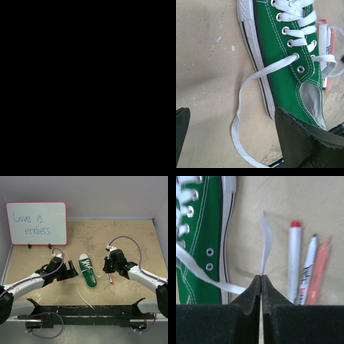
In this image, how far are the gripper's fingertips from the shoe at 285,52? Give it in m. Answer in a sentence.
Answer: It measures 0.093 meters.
